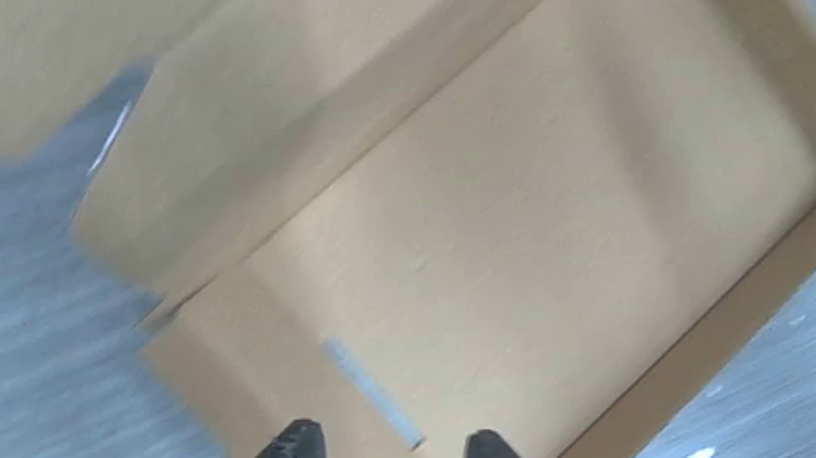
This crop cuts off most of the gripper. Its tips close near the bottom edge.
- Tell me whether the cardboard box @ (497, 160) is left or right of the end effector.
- right
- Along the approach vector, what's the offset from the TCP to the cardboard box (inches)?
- 6.1 inches
